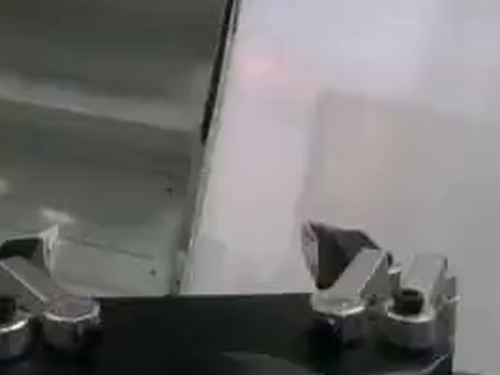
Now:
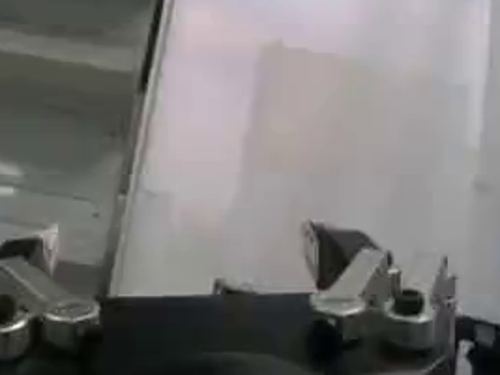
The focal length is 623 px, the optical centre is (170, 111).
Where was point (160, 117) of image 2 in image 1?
[217, 172]
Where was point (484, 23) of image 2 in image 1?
out of view
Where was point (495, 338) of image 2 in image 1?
out of view
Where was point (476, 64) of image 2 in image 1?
out of view
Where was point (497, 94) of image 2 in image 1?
out of view
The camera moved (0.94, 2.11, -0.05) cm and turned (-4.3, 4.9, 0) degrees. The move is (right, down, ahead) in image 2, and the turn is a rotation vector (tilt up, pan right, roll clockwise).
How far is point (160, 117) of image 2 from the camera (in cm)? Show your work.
In image 1: (217, 172)
Lens distortion: small
Corrected for the turn = (217, 172) rotated by (4.3, -4.9, 0) degrees = (164, 125)
Shift in y = 125 - 117 = 8 px, too small to triangulate
Depth by eye: about 168.9 cm
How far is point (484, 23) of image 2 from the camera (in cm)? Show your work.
In image 1: out of view, so can't triangulate
Depth by eye: about 182.6 cm
